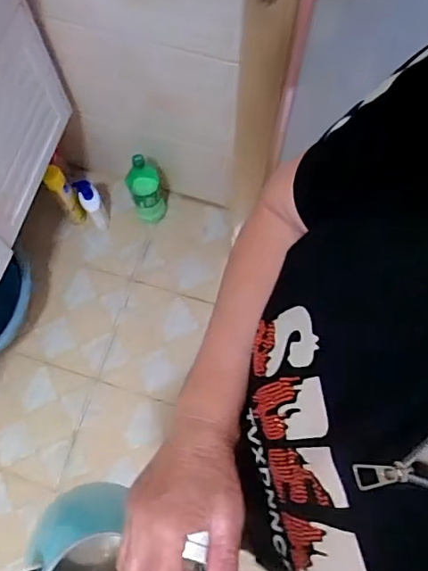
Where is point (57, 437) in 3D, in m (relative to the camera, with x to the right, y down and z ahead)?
(-0.436, 0.423, 1.379)

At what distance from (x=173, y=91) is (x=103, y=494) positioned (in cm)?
91.4

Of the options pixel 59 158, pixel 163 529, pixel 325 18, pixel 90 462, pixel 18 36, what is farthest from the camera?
pixel 59 158

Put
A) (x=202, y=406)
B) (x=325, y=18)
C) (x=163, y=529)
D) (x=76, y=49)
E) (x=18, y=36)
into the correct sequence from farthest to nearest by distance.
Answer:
(x=76, y=49) > (x=18, y=36) > (x=325, y=18) > (x=202, y=406) > (x=163, y=529)

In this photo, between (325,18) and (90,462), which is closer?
(325,18)

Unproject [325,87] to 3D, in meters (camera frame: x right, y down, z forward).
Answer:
(0.159, -0.281, 0.737)

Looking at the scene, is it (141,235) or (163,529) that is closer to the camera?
(163,529)

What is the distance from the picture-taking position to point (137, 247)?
151.4cm

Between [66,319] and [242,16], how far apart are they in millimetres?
919

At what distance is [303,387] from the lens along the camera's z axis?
1.001ft

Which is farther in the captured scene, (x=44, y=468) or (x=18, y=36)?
(x=44, y=468)

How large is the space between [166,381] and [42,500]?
0.461 m

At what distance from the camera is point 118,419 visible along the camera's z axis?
1.379m

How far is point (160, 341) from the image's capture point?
4.791 ft

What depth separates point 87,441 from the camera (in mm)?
1351

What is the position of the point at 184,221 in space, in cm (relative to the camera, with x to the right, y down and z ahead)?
(-9.2, -19.5, 155.5)

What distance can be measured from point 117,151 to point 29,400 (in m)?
0.746

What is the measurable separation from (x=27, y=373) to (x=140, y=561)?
1203 mm

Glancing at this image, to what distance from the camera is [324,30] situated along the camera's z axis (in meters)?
0.660

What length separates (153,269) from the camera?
4.932ft

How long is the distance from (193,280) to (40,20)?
2.518 feet

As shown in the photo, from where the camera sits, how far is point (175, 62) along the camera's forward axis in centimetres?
108.5

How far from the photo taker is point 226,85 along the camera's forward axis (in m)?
1.176
